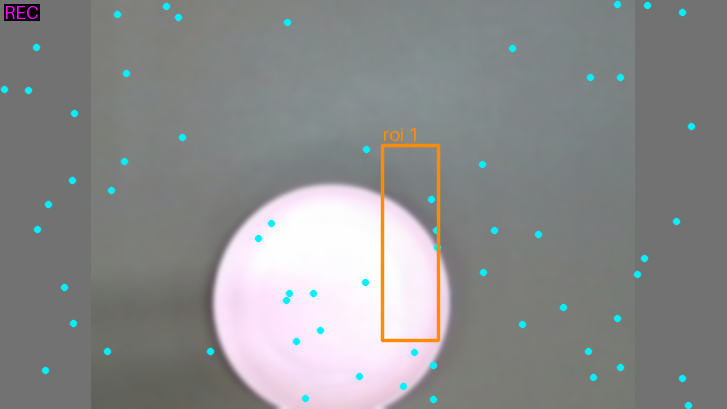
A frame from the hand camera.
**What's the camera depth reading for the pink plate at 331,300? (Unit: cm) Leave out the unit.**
59.8

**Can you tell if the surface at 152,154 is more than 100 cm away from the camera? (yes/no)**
no

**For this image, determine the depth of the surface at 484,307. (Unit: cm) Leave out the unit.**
62.1

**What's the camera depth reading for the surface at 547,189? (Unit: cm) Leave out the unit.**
62.4

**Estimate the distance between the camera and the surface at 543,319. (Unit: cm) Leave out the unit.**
62.8

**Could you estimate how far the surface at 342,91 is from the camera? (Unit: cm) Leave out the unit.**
59.8

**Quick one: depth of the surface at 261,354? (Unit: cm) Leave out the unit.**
58.5

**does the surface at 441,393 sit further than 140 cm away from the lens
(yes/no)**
no

